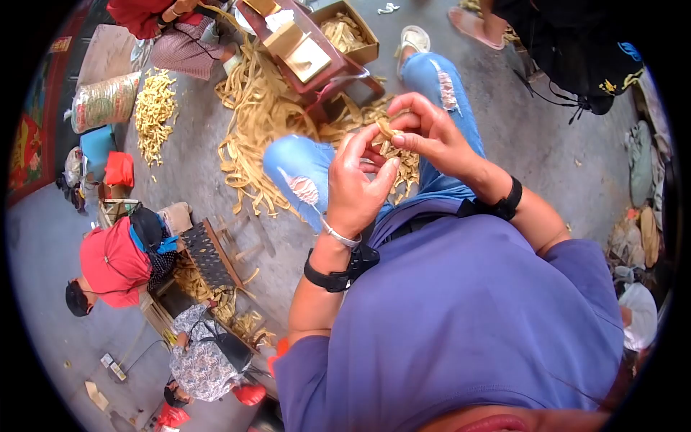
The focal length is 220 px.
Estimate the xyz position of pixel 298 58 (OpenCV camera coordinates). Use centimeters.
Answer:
(-13.9, -48.2, 56.0)

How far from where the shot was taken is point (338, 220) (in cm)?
24.9

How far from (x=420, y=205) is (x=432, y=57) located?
0.907 feet

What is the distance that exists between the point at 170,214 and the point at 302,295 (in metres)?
1.12

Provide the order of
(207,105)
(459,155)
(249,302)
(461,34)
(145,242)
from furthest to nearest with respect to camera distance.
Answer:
(249,302)
(207,105)
(145,242)
(461,34)
(459,155)

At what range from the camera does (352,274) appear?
0.997 ft

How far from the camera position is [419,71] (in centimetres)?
32.0

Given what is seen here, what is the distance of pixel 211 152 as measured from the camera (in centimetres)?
101.2

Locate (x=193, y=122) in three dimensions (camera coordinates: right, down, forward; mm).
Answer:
(-870, -522, 998)

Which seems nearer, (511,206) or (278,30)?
(511,206)

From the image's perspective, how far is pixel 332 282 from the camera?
0.937 feet

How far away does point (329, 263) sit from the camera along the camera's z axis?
27.2cm

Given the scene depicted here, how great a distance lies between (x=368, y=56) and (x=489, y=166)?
0.52 m

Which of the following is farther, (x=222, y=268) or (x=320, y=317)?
(x=222, y=268)

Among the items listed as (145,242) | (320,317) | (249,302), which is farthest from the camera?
(249,302)

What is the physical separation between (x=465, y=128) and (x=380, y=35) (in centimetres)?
66.4

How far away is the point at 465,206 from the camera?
0.30 metres

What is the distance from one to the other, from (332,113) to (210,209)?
0.90 m

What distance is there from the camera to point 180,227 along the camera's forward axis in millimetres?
1040

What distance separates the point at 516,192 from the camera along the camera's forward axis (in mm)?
223

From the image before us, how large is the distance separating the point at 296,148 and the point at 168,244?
102.6 centimetres

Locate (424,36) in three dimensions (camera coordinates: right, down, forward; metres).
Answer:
(0.307, -0.663, 0.596)

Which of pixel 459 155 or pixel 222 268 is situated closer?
pixel 459 155
